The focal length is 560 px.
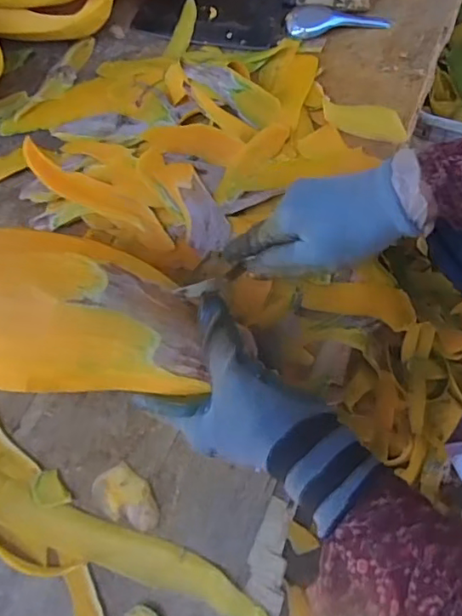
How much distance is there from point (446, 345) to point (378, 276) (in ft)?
0.847

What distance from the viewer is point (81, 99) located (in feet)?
1.919

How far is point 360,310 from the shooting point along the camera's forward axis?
481 millimetres

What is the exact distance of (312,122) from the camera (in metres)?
0.527

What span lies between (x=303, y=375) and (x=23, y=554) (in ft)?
0.775

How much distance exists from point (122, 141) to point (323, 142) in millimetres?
194

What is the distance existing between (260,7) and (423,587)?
0.551m

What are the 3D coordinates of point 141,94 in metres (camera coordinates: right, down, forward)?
(-0.091, -0.224, 0.564)

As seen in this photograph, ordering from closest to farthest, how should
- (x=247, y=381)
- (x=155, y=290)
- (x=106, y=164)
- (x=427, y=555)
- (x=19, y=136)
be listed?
1. (x=427, y=555)
2. (x=247, y=381)
3. (x=155, y=290)
4. (x=106, y=164)
5. (x=19, y=136)

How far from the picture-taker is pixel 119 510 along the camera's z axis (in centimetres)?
46.9

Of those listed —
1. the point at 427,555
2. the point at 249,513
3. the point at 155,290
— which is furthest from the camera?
the point at 249,513

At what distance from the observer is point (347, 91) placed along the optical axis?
536 millimetres

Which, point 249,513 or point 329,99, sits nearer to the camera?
point 249,513

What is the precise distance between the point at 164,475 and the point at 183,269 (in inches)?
6.50

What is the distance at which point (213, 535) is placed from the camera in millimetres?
457

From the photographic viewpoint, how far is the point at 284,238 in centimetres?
39.5

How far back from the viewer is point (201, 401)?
0.409m

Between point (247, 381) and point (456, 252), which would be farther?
point (456, 252)

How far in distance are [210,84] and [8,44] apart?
9.74 inches

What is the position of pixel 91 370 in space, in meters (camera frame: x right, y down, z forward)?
(-0.091, 0.037, 0.412)

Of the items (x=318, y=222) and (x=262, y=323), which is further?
(x=262, y=323)

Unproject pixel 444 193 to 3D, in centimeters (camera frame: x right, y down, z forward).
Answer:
(13.7, -7.3, 33.5)

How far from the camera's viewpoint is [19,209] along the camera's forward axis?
1.781 ft
